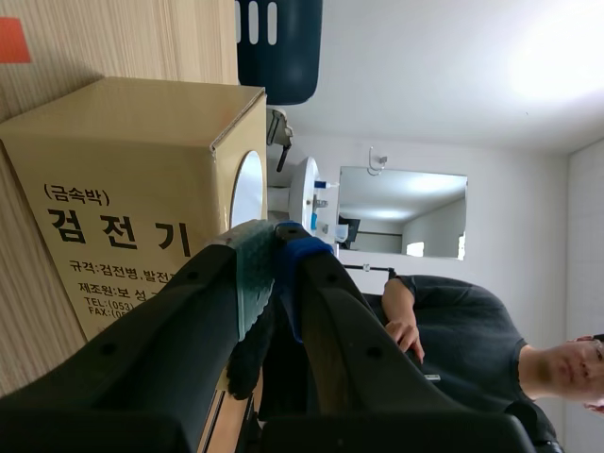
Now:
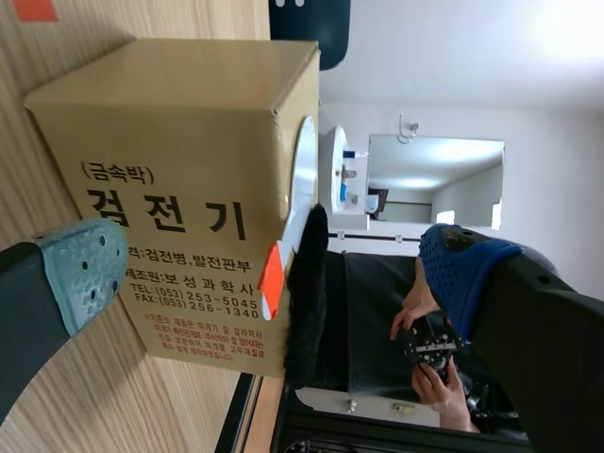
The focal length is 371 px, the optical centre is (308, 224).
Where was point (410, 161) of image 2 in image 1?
[379, 193]
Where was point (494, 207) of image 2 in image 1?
[460, 239]
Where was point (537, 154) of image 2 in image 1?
[498, 189]
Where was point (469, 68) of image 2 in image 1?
[434, 107]
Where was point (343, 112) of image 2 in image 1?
[316, 144]
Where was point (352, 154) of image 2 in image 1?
[323, 184]
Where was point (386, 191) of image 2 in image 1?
[357, 221]
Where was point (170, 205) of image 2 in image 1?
[123, 224]
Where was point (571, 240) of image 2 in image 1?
[530, 271]
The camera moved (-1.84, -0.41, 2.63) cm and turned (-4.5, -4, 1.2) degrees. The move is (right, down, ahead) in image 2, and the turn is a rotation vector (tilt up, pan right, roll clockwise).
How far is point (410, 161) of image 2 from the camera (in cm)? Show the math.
Same point in image 1: (379, 193)
Lens distortion: small
With the camera's turn undone = (379, 193) rotated by (4.5, 4, -1.2) degrees = (406, 161)
Shift in x = 406 - 410 = -4 px, too small to triangulate
Estimated depth ≈ 286.3 cm
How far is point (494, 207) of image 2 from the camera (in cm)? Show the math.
Same point in image 1: (460, 239)
Lens distortion: small
With the camera's turn undone = (460, 239) rotated by (4.5, 4, -1.2) degrees = (491, 206)
Shift in x = 491 - 494 = -3 px, too small to triangulate
Estimated depth ≈ 254.1 cm
